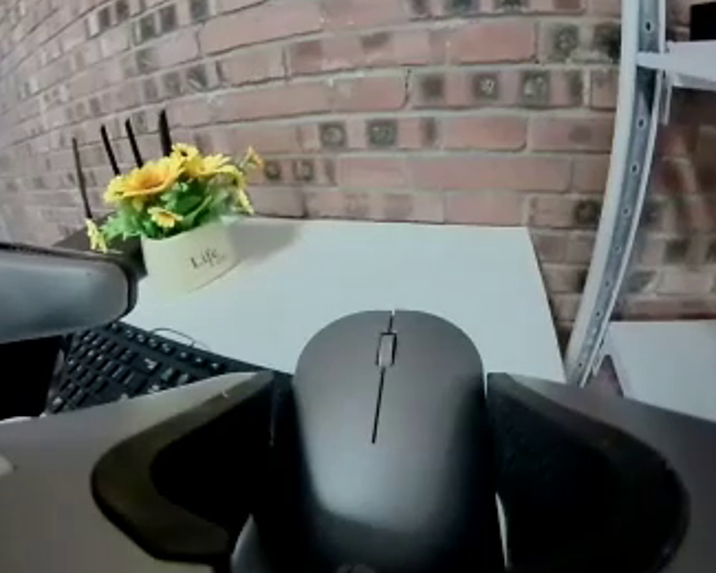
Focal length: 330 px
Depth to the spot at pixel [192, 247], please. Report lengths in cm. 40.5
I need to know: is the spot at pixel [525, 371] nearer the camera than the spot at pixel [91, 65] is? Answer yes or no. Yes.
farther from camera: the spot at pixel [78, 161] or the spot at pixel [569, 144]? spot at pixel [78, 161]
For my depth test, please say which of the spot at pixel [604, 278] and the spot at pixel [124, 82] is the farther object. spot at pixel [124, 82]
